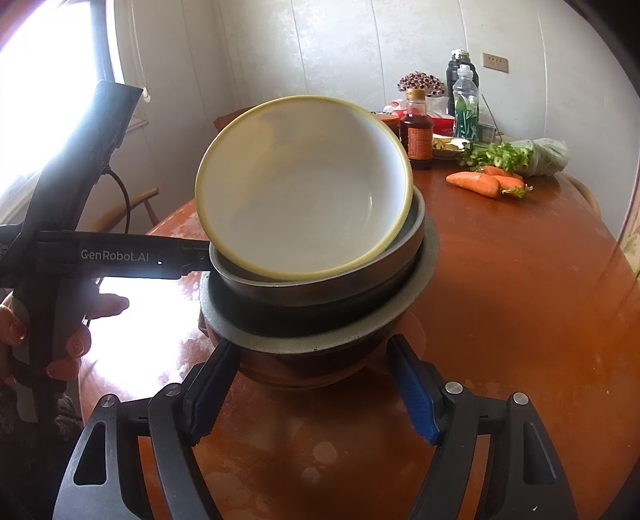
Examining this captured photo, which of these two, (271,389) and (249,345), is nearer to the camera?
(249,345)

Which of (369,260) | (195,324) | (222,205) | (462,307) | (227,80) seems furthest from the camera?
(227,80)

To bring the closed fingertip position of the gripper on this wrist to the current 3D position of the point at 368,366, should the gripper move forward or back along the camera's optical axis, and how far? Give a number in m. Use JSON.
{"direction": "forward", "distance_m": 0.022}

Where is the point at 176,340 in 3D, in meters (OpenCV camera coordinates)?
(-0.124, 0.060, 0.189)

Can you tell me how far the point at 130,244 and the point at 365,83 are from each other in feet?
4.010

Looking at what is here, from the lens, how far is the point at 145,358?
176 mm

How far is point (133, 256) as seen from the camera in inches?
3.55

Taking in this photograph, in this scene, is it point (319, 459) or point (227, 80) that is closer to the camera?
point (319, 459)

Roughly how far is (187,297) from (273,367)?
163 millimetres

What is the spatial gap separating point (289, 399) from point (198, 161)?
4.297 ft

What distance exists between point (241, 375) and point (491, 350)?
0.182 metres

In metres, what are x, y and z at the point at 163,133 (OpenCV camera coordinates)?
(-0.713, -0.656, 0.860)

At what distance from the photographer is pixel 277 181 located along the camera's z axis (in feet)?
0.427

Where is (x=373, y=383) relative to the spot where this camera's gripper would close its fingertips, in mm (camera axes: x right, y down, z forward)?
(35, 33, 13)

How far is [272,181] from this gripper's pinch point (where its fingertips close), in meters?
0.091

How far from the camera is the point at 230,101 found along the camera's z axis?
3.748 ft

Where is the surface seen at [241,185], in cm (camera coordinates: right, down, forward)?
(-4.1, -4.9, 12.6)

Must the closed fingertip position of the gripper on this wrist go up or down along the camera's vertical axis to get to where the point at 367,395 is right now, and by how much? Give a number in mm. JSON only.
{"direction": "down", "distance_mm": 39}

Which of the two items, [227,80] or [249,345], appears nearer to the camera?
[249,345]

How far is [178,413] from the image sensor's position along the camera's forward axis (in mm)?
62

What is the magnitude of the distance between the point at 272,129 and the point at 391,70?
111.7cm

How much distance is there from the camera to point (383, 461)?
10.4cm

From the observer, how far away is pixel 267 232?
120 millimetres

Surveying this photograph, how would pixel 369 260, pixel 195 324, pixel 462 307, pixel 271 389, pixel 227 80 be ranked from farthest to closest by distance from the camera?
1. pixel 227 80
2. pixel 195 324
3. pixel 462 307
4. pixel 271 389
5. pixel 369 260

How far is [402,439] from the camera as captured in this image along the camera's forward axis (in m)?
0.112

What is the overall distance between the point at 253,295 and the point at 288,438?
0.092 metres

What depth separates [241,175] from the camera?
127mm
